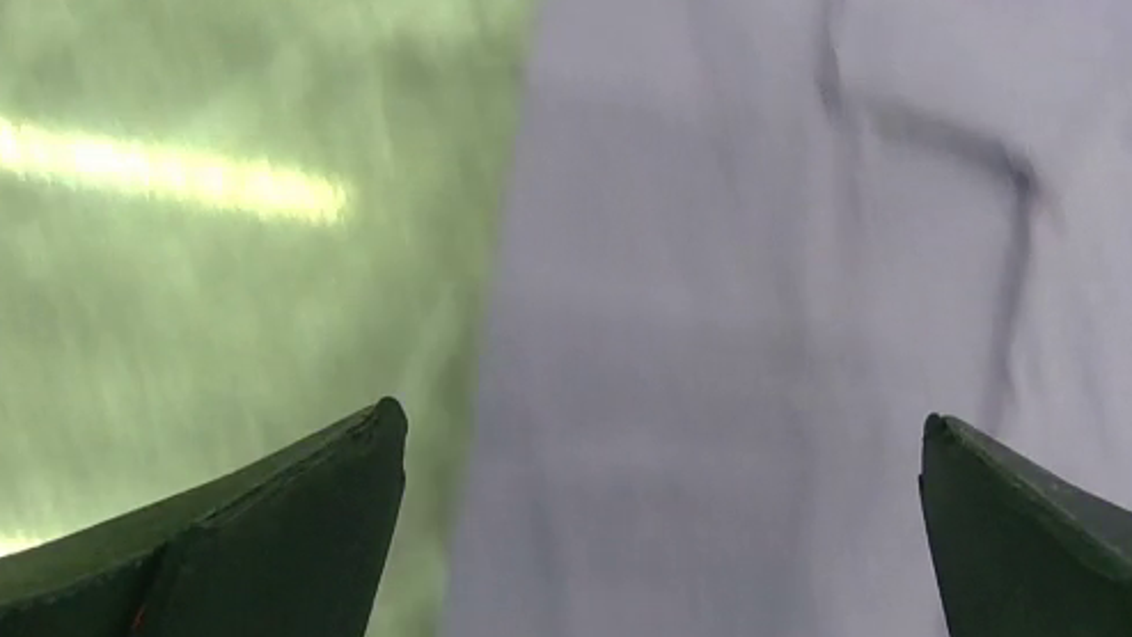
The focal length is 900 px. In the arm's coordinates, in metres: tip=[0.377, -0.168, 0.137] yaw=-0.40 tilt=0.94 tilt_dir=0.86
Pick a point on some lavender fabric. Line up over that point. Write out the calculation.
Lavender fabric: at (865, 145)
Going straight down, the gripper lands at: (524, 382)
Offset right in the image ~ 0.109 m
Offset up in the image ~ 0.075 m
Image right, in the arm's axes = (cos(yaw), sin(yaw)) = (cos(-0.40), sin(-0.40)) = (0.921, -0.389)
Image up, in the arm's axes = (-sin(yaw), cos(yaw)) = (0.389, 0.921)
Move = offset right * image right + offset up * image up = 0.109 * (0.921, -0.389) + 0.075 * (0.389, 0.921) = (0.130, 0.027) m
New position = tip + move = (0.377, -0.168) + (0.130, 0.027) = (0.507, -0.141) m
Length of the move = sqrt(0.130**2 + 0.027**2) = 0.133 m
Lined up to begin with (within 0.02 m)? 0.133 >= 0.02, so no
